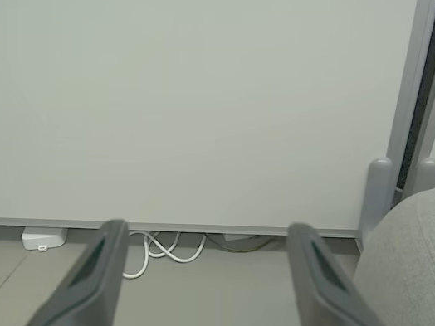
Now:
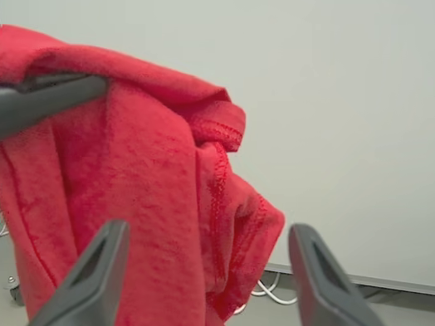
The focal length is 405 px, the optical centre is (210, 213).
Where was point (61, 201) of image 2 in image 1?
moved
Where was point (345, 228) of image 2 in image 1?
[234, 181]
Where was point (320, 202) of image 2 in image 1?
[207, 157]
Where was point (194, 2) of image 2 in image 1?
out of view
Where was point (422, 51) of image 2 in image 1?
out of view
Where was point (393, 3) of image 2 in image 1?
out of view
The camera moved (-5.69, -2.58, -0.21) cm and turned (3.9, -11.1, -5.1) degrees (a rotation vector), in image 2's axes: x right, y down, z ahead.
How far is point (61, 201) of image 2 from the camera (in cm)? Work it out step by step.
In image 1: it moved, so can't triangulate
Depth by eye ≈ 15.2 cm
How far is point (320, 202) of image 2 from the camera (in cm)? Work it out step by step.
In image 1: (207, 157)
Lens distortion: small
Corrected for the turn = (207, 157) rotated by (-3.9, 11.1, 5.1) degrees = (290, 188)
Parallax in x = 290 − 320 = -30 px
Pixels from centre = 290 − 210 = 80 px
Depth = (focal length × move right − pixels from centre × move ahead) ÷ parallax = (405 × (-5.69) − 80 × (-0.21)) ÷ (-30) = (-2304.45 − (-16.8)) ÷ (-30) = -2287.65 ÷ (-30) = 76.3 cm
